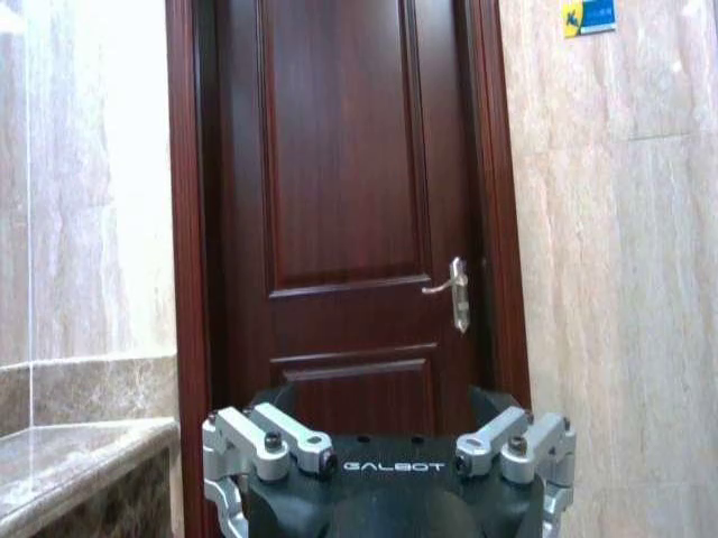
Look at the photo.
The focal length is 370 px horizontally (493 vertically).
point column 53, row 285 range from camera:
94.2 centimeters
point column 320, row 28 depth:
102.3 centimeters
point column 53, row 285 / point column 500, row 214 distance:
113.5 centimeters
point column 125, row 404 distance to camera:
87.6 centimeters
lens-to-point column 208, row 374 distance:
89.1 centimeters
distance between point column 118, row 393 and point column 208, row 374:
21.5 centimeters
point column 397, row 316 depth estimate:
96.1 centimeters
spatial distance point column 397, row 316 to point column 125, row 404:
68.6 centimeters
